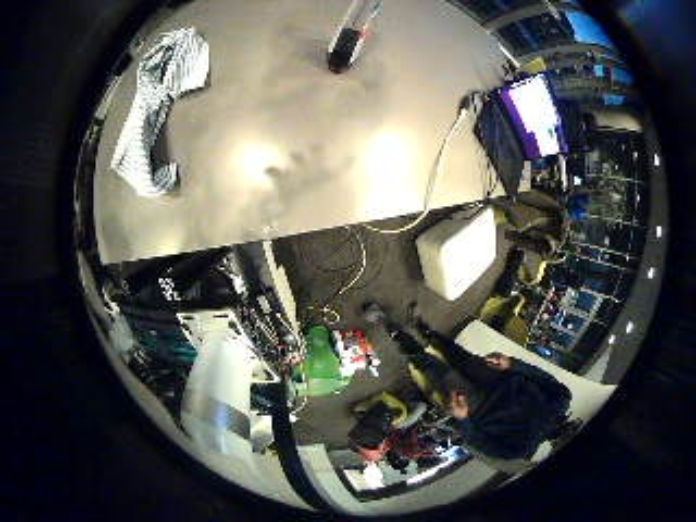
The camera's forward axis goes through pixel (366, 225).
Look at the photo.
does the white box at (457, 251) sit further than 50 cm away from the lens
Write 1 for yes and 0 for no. 1
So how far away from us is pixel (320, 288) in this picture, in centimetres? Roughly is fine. 93 cm.
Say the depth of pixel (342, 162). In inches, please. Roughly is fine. 10 in.
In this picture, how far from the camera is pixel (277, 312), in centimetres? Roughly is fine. 53 cm.
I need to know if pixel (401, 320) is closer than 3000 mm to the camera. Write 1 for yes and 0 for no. 1
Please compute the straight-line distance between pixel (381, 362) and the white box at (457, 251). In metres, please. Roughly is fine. 1.28 m.
